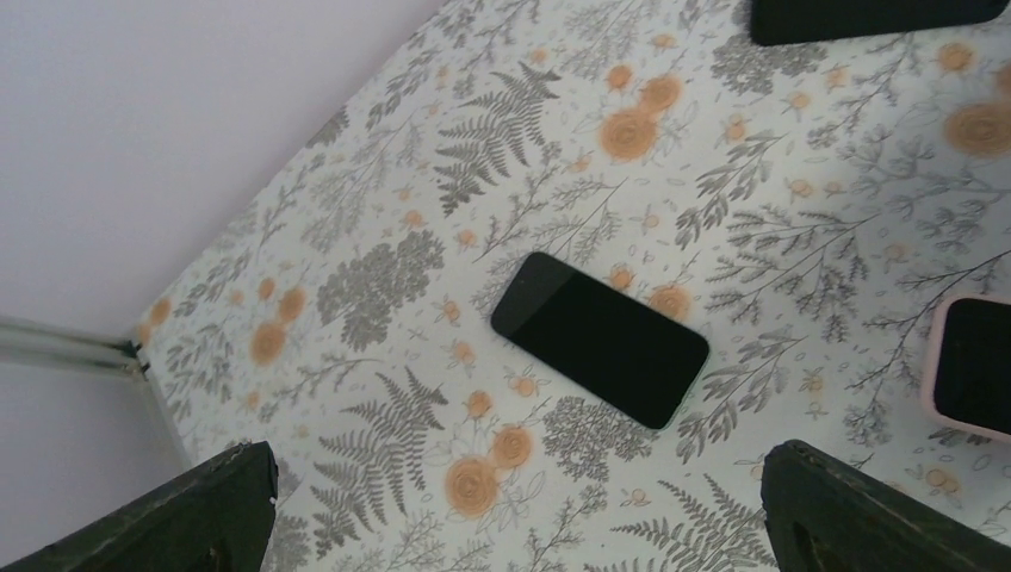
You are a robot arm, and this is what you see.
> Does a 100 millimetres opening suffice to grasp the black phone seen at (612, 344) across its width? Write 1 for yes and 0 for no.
1
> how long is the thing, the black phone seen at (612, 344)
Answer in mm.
146 millimetres
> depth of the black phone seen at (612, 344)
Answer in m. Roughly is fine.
0.35 metres
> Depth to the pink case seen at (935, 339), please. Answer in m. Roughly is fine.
0.29 metres
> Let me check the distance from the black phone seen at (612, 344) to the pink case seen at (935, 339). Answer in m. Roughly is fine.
0.18 metres
